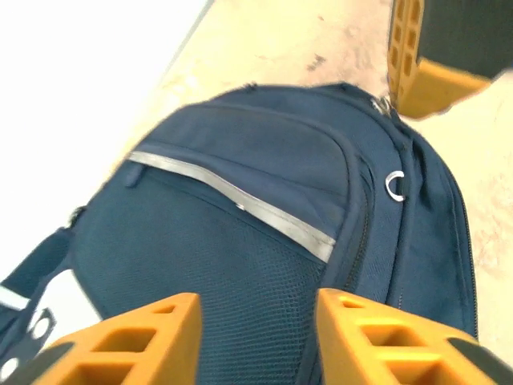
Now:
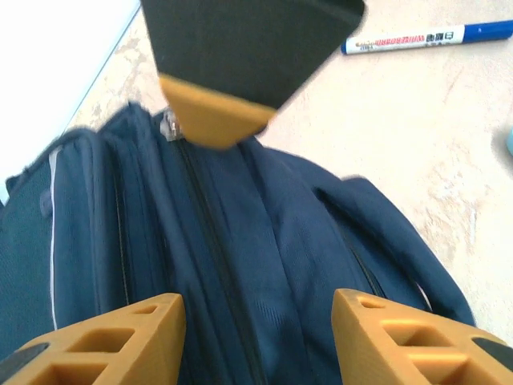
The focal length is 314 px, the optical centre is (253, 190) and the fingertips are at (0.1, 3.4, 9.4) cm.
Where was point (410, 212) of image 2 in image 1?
[477, 221]
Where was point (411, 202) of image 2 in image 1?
[476, 211]
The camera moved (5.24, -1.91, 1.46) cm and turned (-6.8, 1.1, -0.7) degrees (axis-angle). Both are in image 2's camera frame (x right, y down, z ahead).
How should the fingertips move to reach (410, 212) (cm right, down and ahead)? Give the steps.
In image 1: (477, 221)
Lens distortion: small
Without the rotation = (477, 221) rotated by (6.8, -1.1, 0.7) degrees = (467, 186)
Shift in x = 467 − 410 = 57 px
Pixels from centre = 467 − 253 = 214 px
Depth = (focal length × move right − pixels from centre × move ahead) ÷ shift = (314 × 5.24 − 214 × 1.46) ÷ 57 = (1645.36 − 312.44) ÷ 57 = 1332.92 ÷ 57 = 23.4 cm
Right of the camera ≈ 11.8 cm
Down from the camera ≈ 1.7 cm
From the fingertips = (right, down, depth) − fingertips = (11.8, 1.7, 23.4) − (0.1, 3.4, 9.4) = (11.7, -1.7, 14.0) cm
Between the fingers? no
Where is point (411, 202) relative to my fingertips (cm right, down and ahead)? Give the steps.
In image 1: (476, 211)
Lens distortion: small
Without the rotation = (476, 211) rotated by (6.8, -1.1, 0.7) degrees = (467, 176)
Shift in x = 467 − 411 = 56 px
Pixels from centre = 467 − 253 = 214 px
Depth = (focal length × move right − pixels from centre × move ahead) ÷ shift = (314 × 5.24 − 214 × 1.46) ÷ 56 = (1645.36 − 312.44) ÷ 56 = 1332.92 ÷ 56 = 23.8 cm
Right of the camera ≈ 12.1 cm
Down from the camera ≈ 0.9 cm
From the fingertips = (right, down, depth) − fingertips = (12.1, 0.9, 23.8) − (0.1, 3.4, 9.4) = (12.0, -2.5, 14.4) cm
Between the fingers? no
